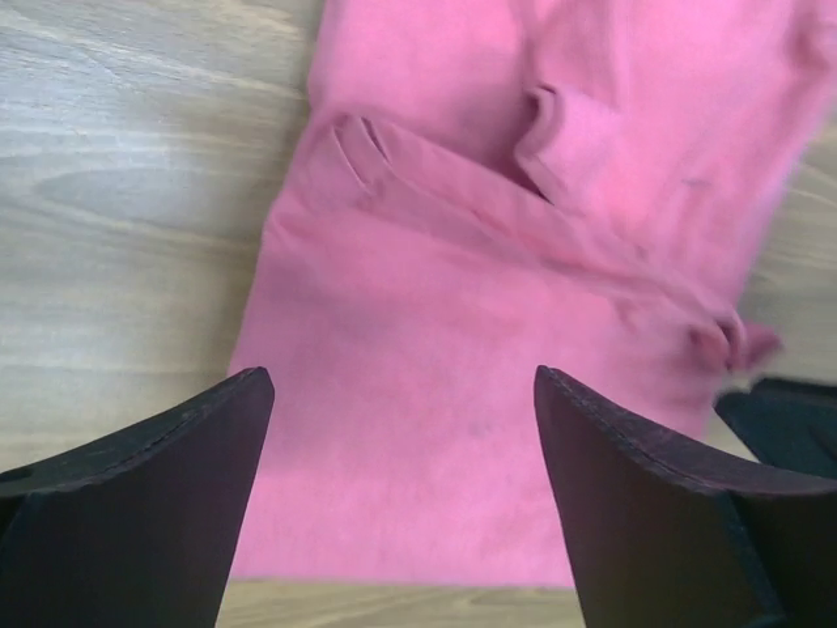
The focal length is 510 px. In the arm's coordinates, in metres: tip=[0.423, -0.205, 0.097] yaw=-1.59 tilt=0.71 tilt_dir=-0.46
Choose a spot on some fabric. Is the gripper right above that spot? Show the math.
Fabric: pixel (570, 241)
Going straight down, the gripper lands at: (356, 326)
Offset right in the picture ~ 0.091 m
Offset up in the picture ~ 0.030 m
Picture right, in the arm's axes = (cos(yaw), sin(yaw)) = (cos(-1.59), sin(-1.59)) = (-0.019, -1.000)
Picture up, in the arm's axes = (-sin(yaw), cos(yaw)) = (1.000, -0.019)
Move = offset right * picture right + offset up * picture up = 0.091 * (-0.019, -1.000) + 0.030 * (1.000, -0.019) = (0.028, -0.092) m
New position = tip + move = (0.423, -0.205) + (0.028, -0.092) = (0.451, -0.297) m
Distance to move = sqrt(0.028**2 + (-0.092)**2) = 0.096 m
Lined up (within 0.02 m)? 0.096 >= 0.02, so no
